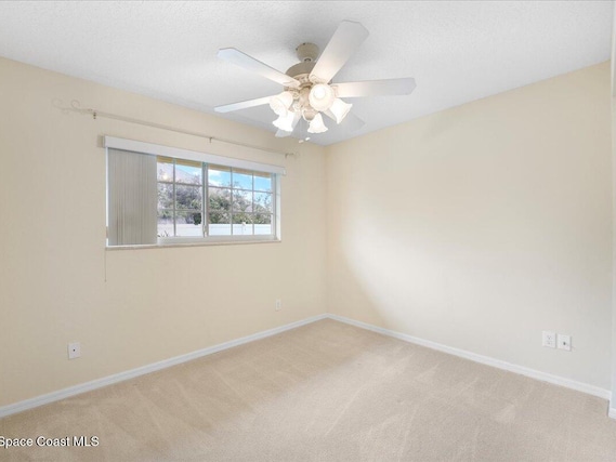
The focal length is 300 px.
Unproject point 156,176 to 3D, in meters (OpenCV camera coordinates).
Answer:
(-1.37, -0.49, 2.62)

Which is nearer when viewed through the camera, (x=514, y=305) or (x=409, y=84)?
(x=409, y=84)

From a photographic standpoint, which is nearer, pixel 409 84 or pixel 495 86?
pixel 409 84

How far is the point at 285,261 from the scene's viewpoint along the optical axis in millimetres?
3600

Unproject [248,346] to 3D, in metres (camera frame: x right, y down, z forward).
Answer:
(-0.63, 1.21, 3.08)

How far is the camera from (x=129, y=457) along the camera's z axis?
1571 mm

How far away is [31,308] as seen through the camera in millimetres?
1993

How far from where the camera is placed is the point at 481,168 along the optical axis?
2711mm

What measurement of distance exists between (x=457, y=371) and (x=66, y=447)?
9.16 feet

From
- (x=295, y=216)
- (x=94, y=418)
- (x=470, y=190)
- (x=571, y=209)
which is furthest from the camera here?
(x=295, y=216)

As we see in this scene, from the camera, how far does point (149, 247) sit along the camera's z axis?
100 inches

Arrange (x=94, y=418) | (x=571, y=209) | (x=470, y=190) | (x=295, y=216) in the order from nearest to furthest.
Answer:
(x=94, y=418)
(x=571, y=209)
(x=470, y=190)
(x=295, y=216)

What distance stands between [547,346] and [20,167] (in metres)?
4.08

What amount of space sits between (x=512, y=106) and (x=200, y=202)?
2.92m

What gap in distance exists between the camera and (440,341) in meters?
3.02

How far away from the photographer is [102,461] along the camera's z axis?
1544 millimetres

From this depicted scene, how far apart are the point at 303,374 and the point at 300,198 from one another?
6.81 feet

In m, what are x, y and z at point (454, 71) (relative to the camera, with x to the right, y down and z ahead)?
(1.08, -1.18, 2.23)

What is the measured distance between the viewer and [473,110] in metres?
2.75

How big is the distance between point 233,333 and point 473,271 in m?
2.43

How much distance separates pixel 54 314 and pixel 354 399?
7.37 ft

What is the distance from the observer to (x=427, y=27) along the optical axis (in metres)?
1.73

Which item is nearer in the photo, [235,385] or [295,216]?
[235,385]
